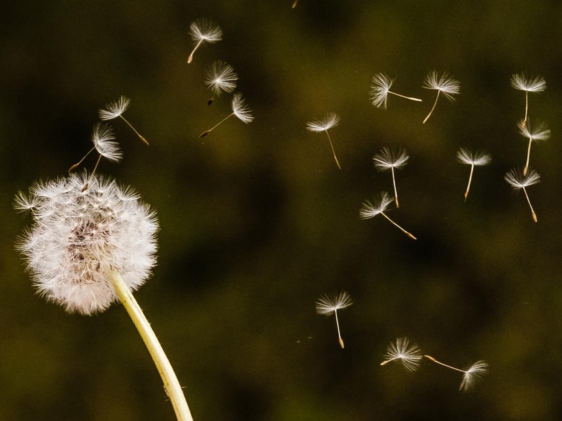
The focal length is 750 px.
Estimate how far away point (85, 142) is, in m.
0.221
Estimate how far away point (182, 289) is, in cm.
22.5
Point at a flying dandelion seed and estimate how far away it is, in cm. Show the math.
Position in the image: (467, 373)
Endpoints: (424, 356), (482, 376)
Apparent size = √((482 − 424)² + (376 − 356)²) = 61 px
Actual size ≈ 1.9 cm
Distance = focal length × actual size ÷ apparent size = 750 × 1.9 ÷ 61 = 23.4 cm
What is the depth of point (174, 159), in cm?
22.4
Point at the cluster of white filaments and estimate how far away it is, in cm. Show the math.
Position in the image: (86, 239)
Endpoints: (17, 195), (145, 279)
Apparent size = √((145 − 17)² + (279 − 195)²) = 153 px
Actual size ≈ 4.0 cm
Distance = focal length × actual size ÷ apparent size = 750 × 4.0 ÷ 153 = 19.6 cm
